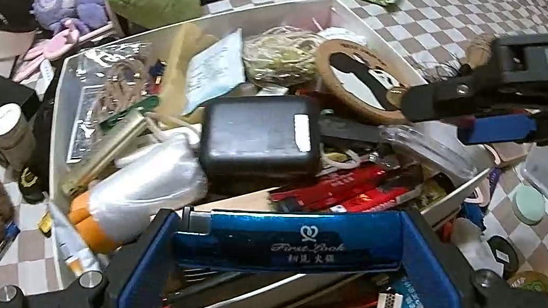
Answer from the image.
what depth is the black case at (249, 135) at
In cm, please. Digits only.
20.2
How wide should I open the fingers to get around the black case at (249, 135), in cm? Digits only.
7.5
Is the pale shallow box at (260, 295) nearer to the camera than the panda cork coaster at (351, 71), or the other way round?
pale shallow box
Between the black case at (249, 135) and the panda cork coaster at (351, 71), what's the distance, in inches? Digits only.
4.1
